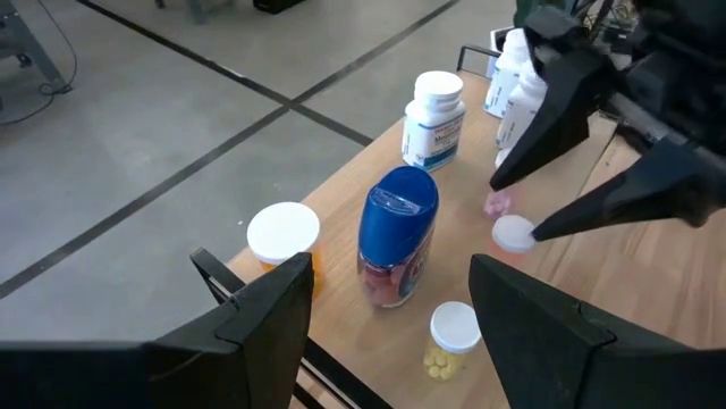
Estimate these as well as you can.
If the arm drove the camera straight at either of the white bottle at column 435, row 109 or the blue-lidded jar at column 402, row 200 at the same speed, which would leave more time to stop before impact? the white bottle
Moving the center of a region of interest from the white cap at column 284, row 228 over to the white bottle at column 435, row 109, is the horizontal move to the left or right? right
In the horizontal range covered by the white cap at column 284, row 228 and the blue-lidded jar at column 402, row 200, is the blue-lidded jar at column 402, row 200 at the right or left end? right
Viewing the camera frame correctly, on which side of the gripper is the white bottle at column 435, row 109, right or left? right
